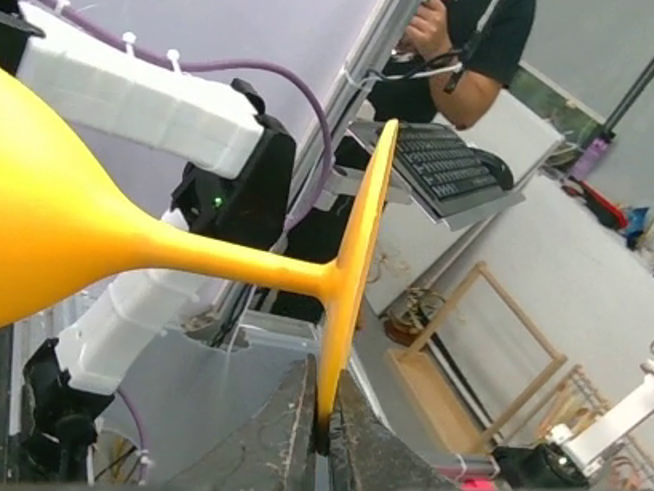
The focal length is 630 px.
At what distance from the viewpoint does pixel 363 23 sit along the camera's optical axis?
0.804 metres

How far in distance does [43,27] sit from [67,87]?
3.6 centimetres

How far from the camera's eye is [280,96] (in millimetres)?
826

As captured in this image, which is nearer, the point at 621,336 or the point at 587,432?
the point at 587,432

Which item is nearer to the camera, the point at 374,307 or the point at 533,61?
the point at 374,307

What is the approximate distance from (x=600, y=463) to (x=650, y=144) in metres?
2.112

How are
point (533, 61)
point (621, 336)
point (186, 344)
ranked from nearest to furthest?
point (186, 344) → point (621, 336) → point (533, 61)

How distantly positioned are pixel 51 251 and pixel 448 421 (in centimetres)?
258.4

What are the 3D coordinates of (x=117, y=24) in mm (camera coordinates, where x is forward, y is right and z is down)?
(705, -229, -240)

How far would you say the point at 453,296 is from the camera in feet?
8.676

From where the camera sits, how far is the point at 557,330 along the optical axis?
246.2 centimetres

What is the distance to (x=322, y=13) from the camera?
2.560ft

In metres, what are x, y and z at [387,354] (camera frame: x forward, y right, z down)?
(2.752, 0.270, 0.484)

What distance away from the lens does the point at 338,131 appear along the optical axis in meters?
0.836

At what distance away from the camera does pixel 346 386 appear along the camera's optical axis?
0.123m

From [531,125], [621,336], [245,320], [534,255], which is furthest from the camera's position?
[531,125]

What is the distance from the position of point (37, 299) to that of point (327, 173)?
725mm

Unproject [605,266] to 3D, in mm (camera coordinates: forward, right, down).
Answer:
(2398, 1071, 81)

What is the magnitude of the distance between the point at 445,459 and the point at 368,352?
5.582ft

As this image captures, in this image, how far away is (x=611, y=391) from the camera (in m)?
2.203

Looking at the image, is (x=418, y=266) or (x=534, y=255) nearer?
(x=534, y=255)

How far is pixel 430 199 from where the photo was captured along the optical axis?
2.608ft

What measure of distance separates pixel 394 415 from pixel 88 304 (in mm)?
1722
